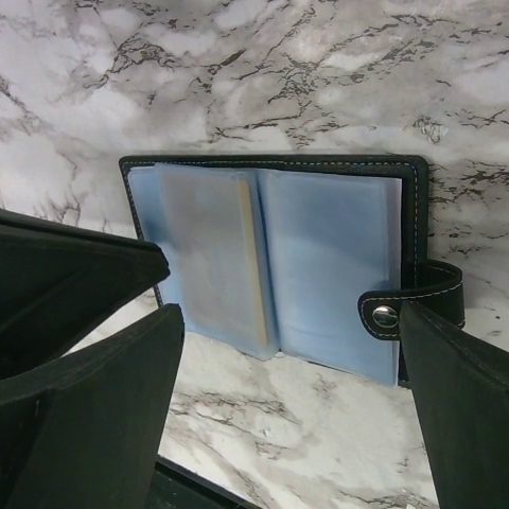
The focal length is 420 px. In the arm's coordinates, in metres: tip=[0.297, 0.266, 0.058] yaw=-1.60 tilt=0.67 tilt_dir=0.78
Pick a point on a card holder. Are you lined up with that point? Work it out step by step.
Card holder: pixel (275, 243)
Where the gripper would land if it went straight down: (331, 275)
Offset right in the picture ≈ -0.026 m
Offset up in the picture ≈ 0.009 m
Picture right, in the arm's axes = (cos(yaw), sin(yaw)) = (cos(-1.60), sin(-1.60)) = (-0.029, -1.000)
Picture up, in the arm's axes = (-sin(yaw), cos(yaw)) = (1.000, -0.029)
Move = offset right × picture right + offset up × picture up = -0.026 × (-0.029, -1.000) + 0.009 × (1.000, -0.029) = (0.010, 0.026) m
Target = tip + move = (0.297, 0.266) + (0.010, 0.026) = (0.307, 0.292) m
Length of the move = √(0.010² + 0.026²) = 0.028 m
Lined up (within 0.02 m)? 0.028 ≥ 0.02, so no
